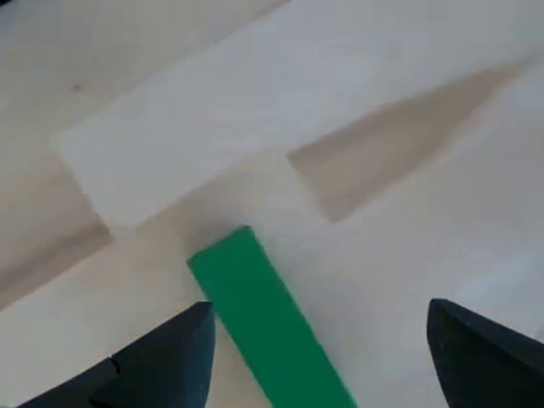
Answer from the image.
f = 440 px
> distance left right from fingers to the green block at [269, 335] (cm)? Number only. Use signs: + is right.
-1.6
